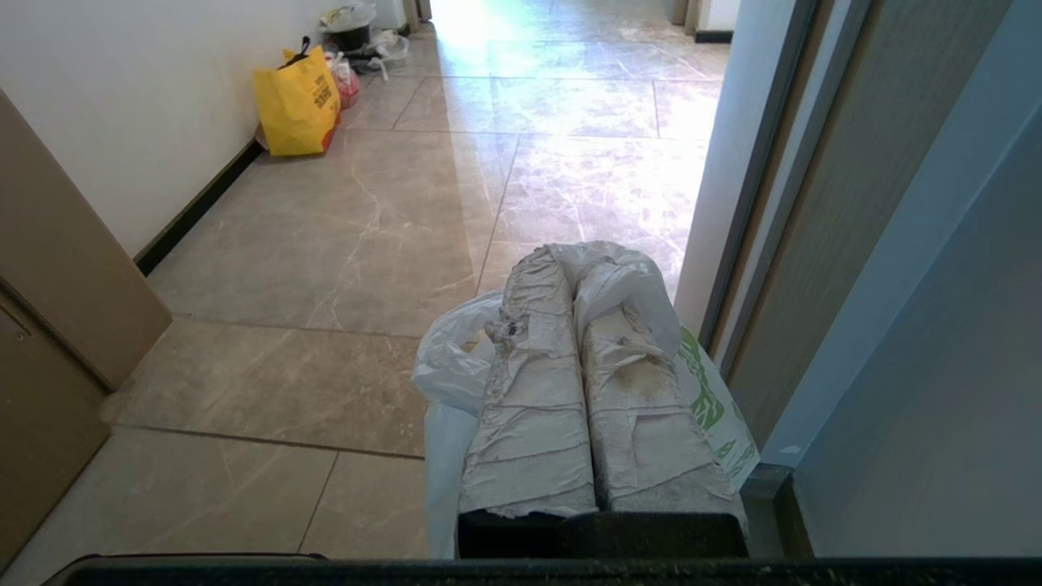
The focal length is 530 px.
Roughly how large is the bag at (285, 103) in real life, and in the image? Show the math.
True size ≈ 24.0 cm
Edges: (258, 113), (335, 87)
Apparent size = √((335 − 258)² + (113 − 87)²) = 81 px
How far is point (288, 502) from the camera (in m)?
0.813
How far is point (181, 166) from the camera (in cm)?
129.7
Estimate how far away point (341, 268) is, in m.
1.203
